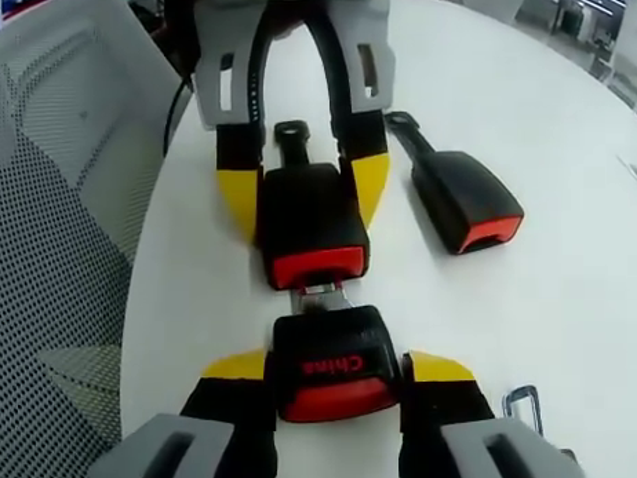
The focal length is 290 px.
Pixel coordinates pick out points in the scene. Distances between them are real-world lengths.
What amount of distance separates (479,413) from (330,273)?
3.71 inches

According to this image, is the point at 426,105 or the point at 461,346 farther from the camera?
the point at 426,105

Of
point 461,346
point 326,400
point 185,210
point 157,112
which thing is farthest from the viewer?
point 157,112

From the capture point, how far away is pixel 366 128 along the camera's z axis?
0.139m

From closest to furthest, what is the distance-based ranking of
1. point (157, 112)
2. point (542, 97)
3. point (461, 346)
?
point (461, 346), point (157, 112), point (542, 97)

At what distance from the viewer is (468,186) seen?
0.533 ft

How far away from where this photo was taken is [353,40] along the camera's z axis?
0.372 feet

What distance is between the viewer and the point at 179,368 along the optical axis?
12.4 centimetres

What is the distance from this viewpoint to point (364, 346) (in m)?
0.110

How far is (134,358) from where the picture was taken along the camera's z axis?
0.124m

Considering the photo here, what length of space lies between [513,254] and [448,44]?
0.494 meters

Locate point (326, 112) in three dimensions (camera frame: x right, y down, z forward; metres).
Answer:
(0.007, -0.125, 0.270)

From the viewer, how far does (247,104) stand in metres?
0.121

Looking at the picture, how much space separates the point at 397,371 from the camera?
108 mm

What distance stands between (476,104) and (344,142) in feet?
0.864

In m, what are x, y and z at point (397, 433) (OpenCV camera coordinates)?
(0.035, 0.089, 0.109)

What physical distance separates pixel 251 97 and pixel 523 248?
0.201 metres

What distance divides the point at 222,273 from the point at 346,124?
105 millimetres

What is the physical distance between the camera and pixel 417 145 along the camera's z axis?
8.54 inches

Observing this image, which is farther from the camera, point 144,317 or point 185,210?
point 185,210

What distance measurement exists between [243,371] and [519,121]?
382 mm

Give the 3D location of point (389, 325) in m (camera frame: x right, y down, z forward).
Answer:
(0.036, 0.045, 0.142)

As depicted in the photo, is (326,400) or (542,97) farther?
(542,97)
